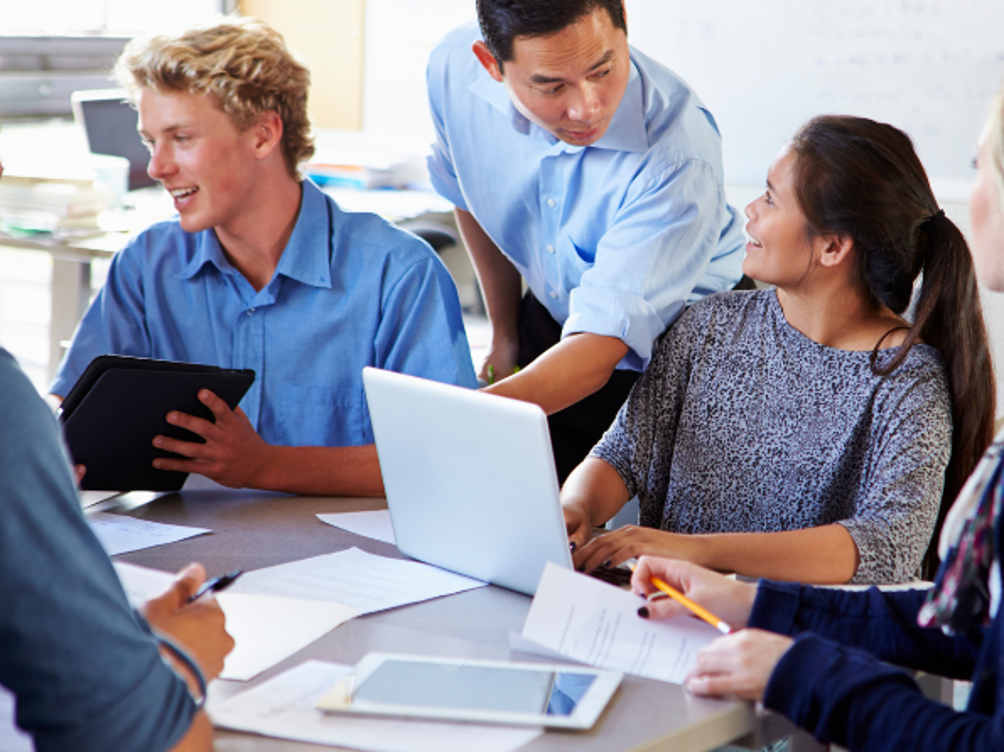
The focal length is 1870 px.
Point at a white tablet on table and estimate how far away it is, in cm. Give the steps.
Position in the image: (475, 692)
Endpoints: (333, 688), (609, 695)
Size in pixels = sqrt((609 - 333)**2 + (695 - 688)**2) = 276 px
True size ~ 24.6 cm
Distance from the camera = focal length * true size / size in pixels = 1870 * 24.6 / 276 = 166.7 cm
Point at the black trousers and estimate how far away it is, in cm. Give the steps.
Position in the image: (588, 410)
Endpoints: (530, 292), (588, 456)
Size in pixels = sqrt((588 - 530)**2 + (456 - 292)**2) = 174 px
True size ~ 25.9 cm
Distance from the camera = focal length * true size / size in pixels = 1870 * 25.9 / 174 = 278.4 cm
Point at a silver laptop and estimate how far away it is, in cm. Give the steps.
Position in the image: (468, 479)
Endpoints: (373, 368), (542, 570)
Size in pixels = sqrt((542 - 373)**2 + (570 - 368)**2) = 263 px
True size ~ 26.5 cm
Distance from the camera = focal length * true size / size in pixels = 1870 * 26.5 / 263 = 188.4 cm
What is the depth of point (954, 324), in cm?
221.7
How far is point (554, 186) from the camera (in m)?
2.695
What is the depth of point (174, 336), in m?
2.383
